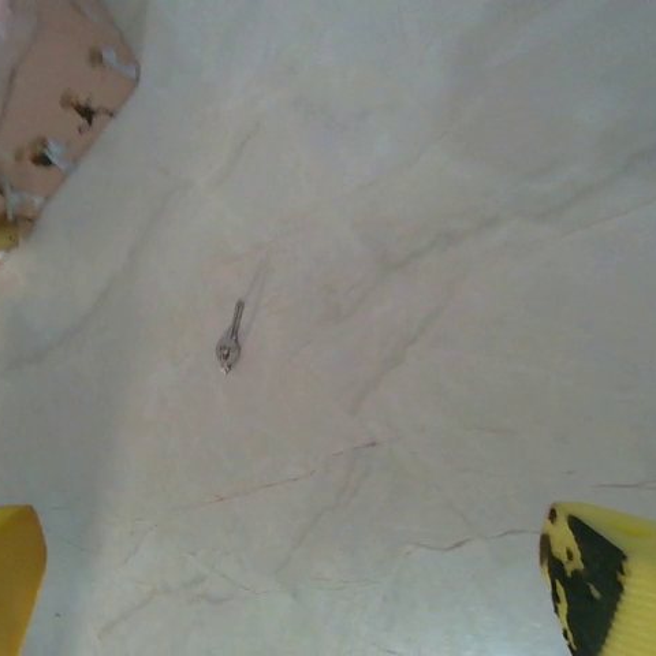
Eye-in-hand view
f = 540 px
To center the gripper on the key at [230, 345], go left or right?
A: right
B: left
B
How far does the camera sit from the key at [230, 345]?
A: 2.13m
B: 0.29m
C: 1.10m
D: 0.57m
B
